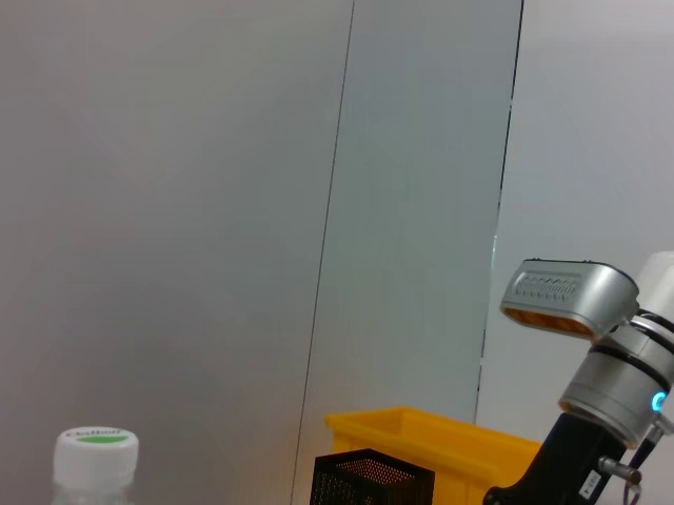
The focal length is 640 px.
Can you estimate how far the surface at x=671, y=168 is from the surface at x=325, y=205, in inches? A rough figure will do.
20
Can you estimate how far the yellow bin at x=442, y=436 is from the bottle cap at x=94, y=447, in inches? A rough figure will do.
20
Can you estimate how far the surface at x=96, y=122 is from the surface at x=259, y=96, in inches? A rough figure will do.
7
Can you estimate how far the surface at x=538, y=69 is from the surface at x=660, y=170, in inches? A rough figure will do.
10
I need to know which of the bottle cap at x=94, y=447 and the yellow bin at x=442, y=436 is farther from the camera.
yellow bin
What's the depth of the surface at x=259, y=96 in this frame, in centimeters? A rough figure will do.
61
